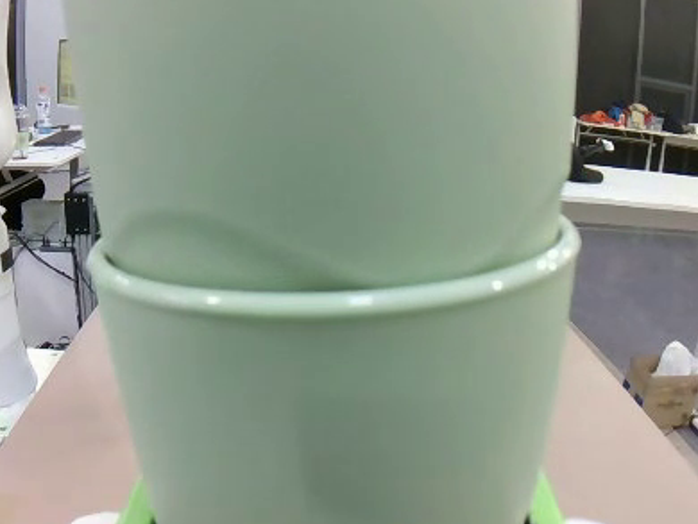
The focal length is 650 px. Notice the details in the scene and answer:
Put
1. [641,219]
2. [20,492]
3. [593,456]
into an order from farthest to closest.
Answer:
[641,219]
[593,456]
[20,492]

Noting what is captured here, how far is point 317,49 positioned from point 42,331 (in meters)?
2.618

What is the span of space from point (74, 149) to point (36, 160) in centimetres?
26.0

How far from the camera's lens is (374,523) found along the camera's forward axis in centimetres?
8.3

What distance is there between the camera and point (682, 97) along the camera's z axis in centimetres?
549.8

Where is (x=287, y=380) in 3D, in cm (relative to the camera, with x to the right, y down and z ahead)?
(-0.7, 1.4, 7.6)

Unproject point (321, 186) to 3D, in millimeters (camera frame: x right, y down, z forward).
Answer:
(-3, -8, 69)

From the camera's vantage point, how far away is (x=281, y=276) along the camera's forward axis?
73 mm

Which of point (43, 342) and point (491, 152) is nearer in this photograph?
point (491, 152)

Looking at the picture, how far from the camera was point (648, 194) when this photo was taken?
1855 mm

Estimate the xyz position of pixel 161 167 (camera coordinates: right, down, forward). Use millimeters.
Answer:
(-22, -11, 72)

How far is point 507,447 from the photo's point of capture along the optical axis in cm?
8.6

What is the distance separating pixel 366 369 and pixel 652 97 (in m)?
6.375

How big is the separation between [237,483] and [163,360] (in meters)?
0.020

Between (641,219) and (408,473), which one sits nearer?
(408,473)

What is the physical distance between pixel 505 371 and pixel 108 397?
568 millimetres

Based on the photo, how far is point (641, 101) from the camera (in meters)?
5.556

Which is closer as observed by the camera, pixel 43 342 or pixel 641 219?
pixel 641 219

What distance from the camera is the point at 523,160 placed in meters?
0.075

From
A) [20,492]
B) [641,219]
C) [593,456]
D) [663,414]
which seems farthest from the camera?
[663,414]

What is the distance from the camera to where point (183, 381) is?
0.256 feet

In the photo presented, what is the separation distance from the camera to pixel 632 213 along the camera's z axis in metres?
1.709

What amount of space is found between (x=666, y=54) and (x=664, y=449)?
19.530 ft
